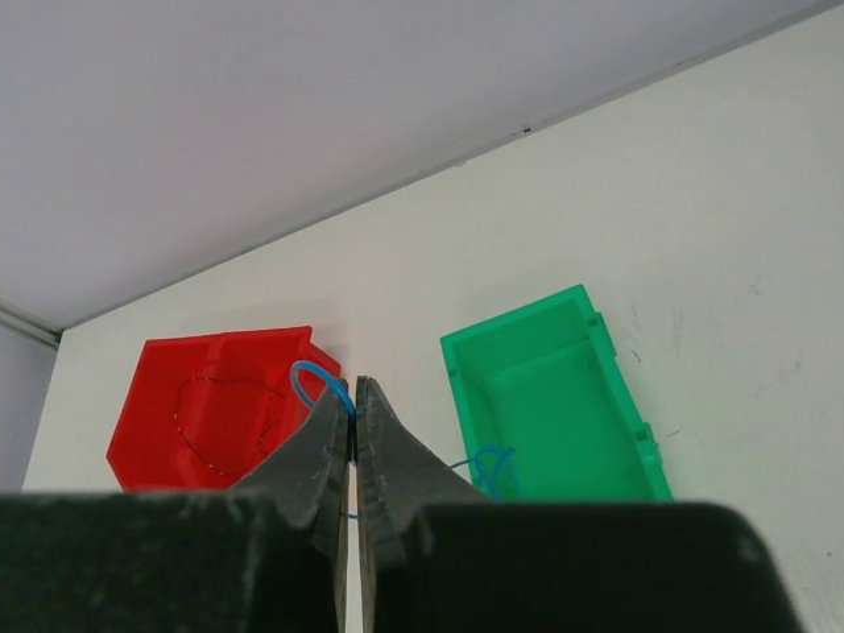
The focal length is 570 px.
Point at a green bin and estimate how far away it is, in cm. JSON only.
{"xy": [550, 396], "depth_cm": 48.3}
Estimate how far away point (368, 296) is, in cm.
64.0
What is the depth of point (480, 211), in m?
0.61
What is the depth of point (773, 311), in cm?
42.8
